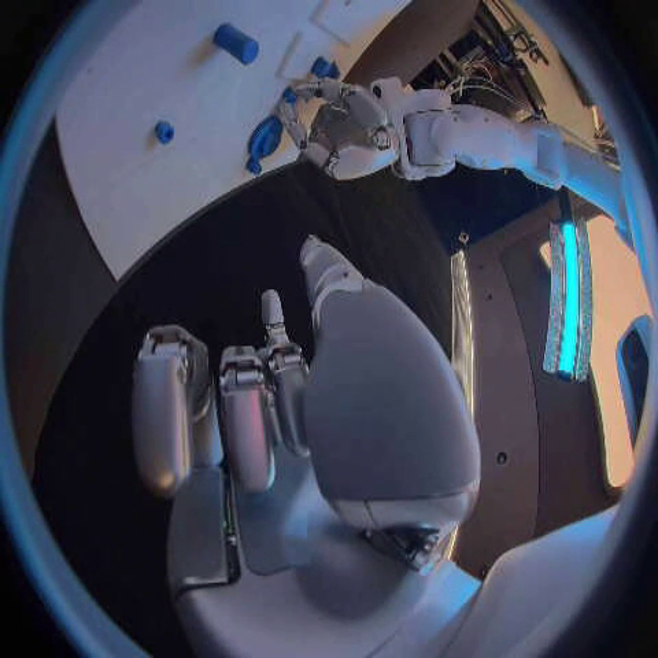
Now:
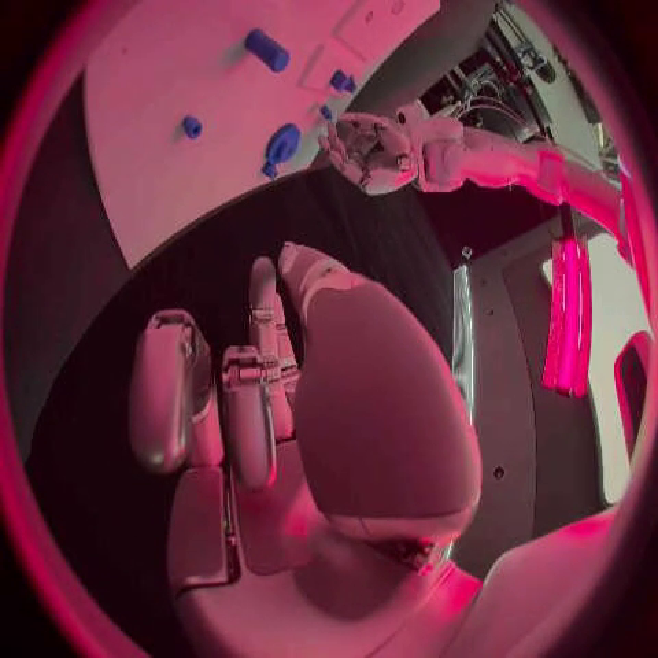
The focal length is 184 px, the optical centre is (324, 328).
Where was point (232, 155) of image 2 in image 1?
[212, 155]
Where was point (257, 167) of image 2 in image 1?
[240, 164]
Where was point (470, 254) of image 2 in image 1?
[467, 239]
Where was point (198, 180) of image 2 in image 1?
[178, 184]
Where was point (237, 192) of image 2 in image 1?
[222, 192]
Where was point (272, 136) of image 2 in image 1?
[253, 131]
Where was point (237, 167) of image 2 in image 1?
[219, 167]
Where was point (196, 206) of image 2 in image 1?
[179, 210]
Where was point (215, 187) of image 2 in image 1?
[198, 188]
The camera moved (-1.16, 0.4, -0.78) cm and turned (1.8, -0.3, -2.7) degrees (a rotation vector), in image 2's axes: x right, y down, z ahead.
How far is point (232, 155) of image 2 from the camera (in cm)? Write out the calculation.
In image 1: (212, 155)
Lens distortion: too large to triangulate
Depth by eye: about 17.0 cm
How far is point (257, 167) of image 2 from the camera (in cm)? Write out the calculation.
In image 1: (240, 164)
Lens distortion: too large to triangulate
Depth by eye: about 23.1 cm
